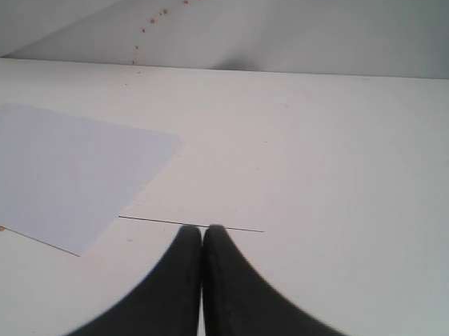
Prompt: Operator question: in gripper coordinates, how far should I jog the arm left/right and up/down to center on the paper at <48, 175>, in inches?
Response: 6.4 inches to the left, 3.7 inches down.

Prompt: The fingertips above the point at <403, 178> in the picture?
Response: No.

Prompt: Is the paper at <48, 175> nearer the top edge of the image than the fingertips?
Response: Yes.

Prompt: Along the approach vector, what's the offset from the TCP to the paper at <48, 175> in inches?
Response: About 12.3 inches.

